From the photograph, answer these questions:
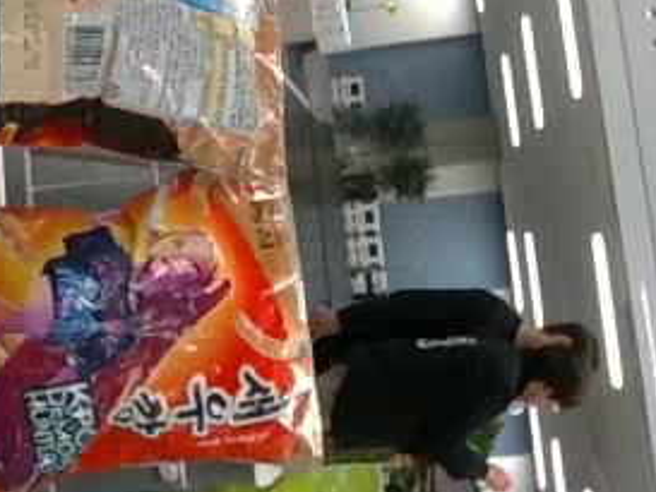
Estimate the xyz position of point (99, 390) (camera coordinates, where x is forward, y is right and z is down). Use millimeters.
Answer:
(444, -107, 68)

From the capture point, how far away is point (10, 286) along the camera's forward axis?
0.433m

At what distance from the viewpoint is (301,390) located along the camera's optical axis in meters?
0.497

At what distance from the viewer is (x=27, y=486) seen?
445mm

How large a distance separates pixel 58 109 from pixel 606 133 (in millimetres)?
291

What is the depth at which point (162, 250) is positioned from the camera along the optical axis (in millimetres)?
457

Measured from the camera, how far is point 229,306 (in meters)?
0.471

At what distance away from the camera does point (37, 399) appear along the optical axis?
435mm

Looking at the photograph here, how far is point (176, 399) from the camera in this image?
459 millimetres

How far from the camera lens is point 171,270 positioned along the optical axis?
0.458 metres

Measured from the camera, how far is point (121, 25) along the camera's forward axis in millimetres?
439

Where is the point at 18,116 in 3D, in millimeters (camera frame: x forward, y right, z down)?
(434, -147, -61)

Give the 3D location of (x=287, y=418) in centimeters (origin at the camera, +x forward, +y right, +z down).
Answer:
(48.9, -2.2, 8.6)
